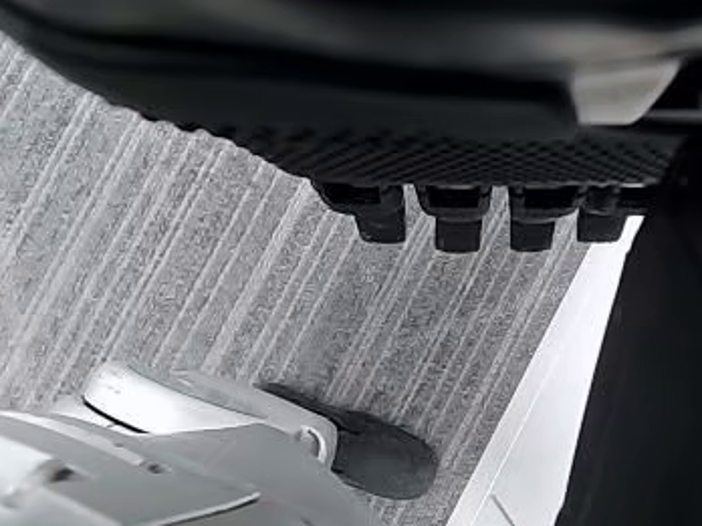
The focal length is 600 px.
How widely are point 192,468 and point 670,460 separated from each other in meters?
0.089

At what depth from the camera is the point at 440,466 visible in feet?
1.893

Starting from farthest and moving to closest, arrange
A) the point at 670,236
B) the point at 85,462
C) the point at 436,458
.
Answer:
the point at 436,458 > the point at 85,462 > the point at 670,236

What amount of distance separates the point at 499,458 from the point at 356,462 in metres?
0.139

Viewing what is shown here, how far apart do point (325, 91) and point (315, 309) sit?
0.548 meters

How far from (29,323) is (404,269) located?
34.0 centimetres

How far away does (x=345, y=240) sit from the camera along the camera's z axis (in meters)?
0.605

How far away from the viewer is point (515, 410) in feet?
1.799

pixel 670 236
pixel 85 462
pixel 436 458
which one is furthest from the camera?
pixel 436 458

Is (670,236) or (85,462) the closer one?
(670,236)

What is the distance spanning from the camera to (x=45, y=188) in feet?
2.061

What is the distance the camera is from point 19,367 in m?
0.616

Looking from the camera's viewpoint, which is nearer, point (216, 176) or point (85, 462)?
point (85, 462)

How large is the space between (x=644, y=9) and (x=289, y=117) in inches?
1.38

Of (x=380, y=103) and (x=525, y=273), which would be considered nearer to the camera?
(x=380, y=103)

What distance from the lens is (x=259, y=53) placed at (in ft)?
0.182

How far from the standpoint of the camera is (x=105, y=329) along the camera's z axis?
61.4cm

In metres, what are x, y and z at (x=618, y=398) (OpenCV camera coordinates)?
(0.025, 0.013, 0.053)

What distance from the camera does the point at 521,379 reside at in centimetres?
57.4

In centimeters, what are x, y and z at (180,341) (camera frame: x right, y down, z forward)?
(-15.4, 7.6, 60.8)

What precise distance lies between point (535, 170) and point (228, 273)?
1.825ft

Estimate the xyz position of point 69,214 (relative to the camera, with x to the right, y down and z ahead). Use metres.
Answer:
(-0.245, -0.039, 0.625)

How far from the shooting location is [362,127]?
66mm
